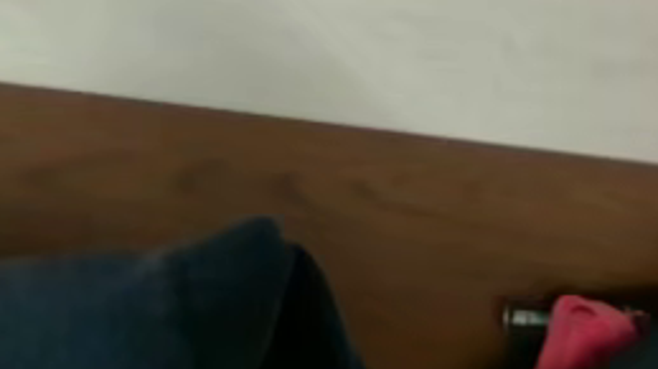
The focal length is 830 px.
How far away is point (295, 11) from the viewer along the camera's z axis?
718 mm

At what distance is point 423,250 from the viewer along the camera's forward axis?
0.78 meters

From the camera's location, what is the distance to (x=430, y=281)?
30.13 inches

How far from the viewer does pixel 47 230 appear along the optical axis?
2.277 ft

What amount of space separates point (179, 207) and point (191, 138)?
82 millimetres

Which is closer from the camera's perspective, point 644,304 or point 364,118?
point 644,304

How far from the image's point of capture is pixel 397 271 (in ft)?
2.50

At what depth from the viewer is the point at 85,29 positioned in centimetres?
71.9

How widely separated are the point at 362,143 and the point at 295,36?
14.6 centimetres

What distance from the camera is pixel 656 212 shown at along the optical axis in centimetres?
88.1

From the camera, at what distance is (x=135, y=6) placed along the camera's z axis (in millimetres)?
703

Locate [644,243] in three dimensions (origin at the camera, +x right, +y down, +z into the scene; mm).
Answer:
(295, 53, 854)

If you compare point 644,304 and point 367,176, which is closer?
point 644,304

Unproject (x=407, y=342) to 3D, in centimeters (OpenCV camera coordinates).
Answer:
(6.2, 13.0, 72.5)

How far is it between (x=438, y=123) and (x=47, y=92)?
1.282ft

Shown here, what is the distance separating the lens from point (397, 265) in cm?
76.7

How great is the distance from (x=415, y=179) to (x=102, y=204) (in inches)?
11.96

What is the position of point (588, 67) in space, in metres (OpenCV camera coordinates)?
(0.234, -0.110, 0.797)

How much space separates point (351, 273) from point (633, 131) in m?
0.34

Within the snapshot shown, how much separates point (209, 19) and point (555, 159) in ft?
1.29
